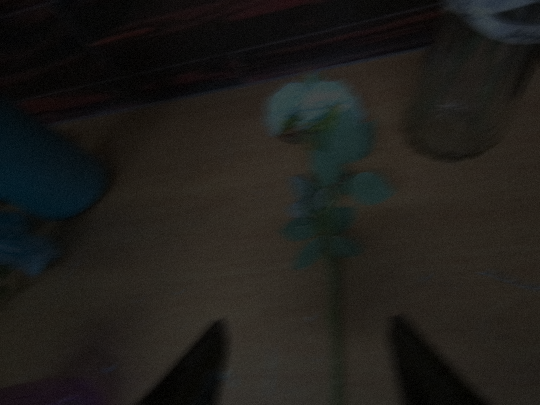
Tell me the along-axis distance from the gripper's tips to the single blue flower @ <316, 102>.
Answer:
about 0.202 m
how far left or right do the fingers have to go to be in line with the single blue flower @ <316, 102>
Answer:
right by 0.012 m
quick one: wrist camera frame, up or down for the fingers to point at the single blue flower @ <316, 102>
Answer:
up
